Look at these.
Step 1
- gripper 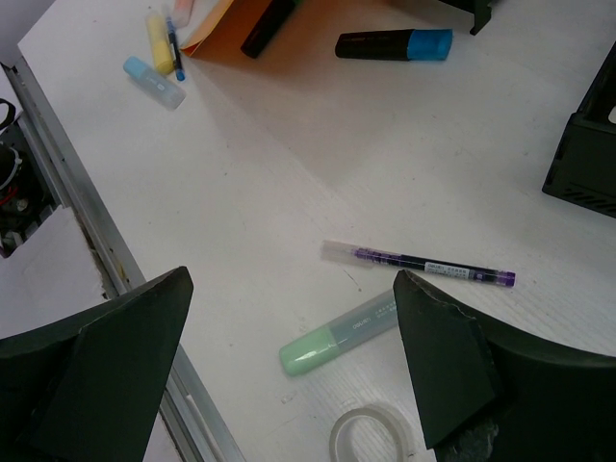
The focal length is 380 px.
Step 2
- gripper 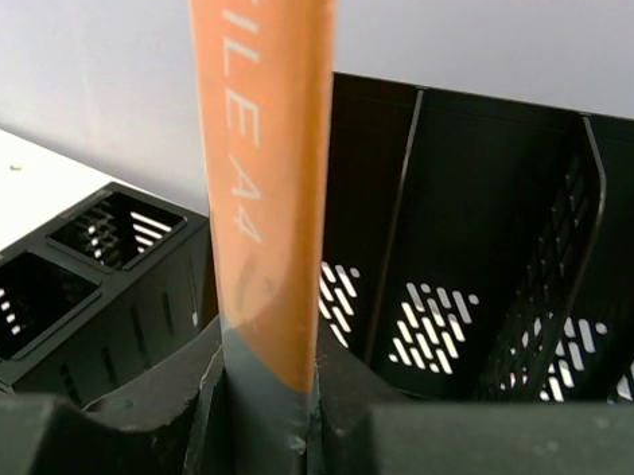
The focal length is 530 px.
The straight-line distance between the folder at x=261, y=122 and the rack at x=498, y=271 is 295 mm.
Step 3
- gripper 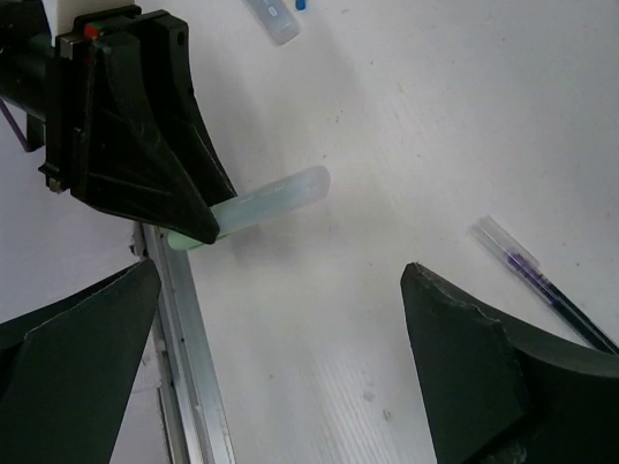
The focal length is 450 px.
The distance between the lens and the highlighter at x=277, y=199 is 249 mm.
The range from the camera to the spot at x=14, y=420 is 74 mm.
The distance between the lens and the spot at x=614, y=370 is 66 mm.
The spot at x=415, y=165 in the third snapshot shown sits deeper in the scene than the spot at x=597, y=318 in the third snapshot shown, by 68 mm.
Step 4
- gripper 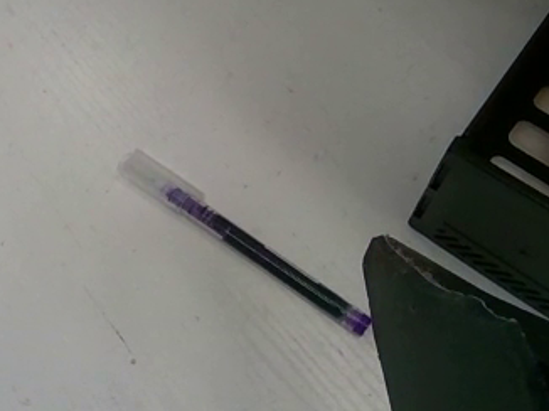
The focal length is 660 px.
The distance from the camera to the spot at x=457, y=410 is 105 mm.
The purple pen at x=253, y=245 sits 314 mm from the camera.
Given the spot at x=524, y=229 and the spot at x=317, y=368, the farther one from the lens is the spot at x=317, y=368.
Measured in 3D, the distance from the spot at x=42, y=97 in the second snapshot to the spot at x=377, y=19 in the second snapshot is 494 mm.
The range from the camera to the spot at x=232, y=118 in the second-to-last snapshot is 399 mm.
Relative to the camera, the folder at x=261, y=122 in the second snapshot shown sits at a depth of 62 mm.
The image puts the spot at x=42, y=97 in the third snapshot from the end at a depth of 694 mm.
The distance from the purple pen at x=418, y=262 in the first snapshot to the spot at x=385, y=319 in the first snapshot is 48 mm.
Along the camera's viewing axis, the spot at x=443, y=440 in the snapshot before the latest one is 112 mm out.
